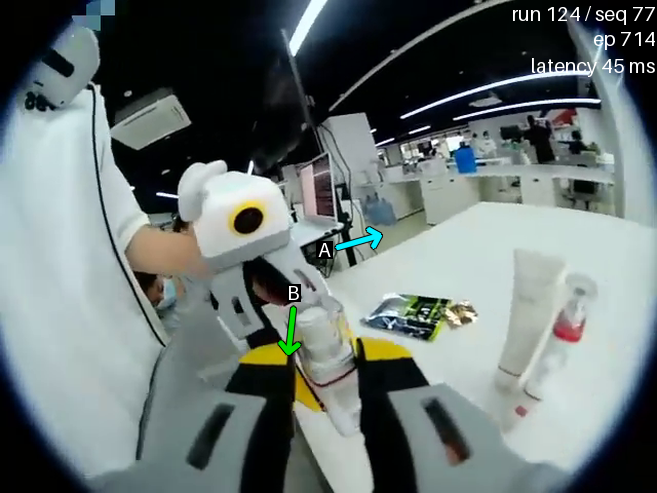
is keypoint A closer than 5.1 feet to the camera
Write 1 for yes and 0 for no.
0
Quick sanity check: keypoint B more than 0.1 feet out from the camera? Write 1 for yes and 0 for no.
1
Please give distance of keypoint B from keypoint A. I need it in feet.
10.5 feet
